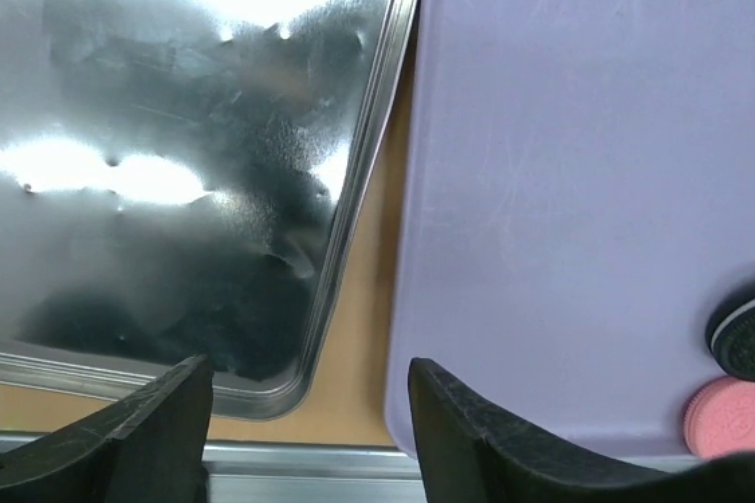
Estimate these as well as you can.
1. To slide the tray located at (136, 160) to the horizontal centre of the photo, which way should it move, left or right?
right
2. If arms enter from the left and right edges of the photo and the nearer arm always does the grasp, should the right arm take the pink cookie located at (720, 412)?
yes
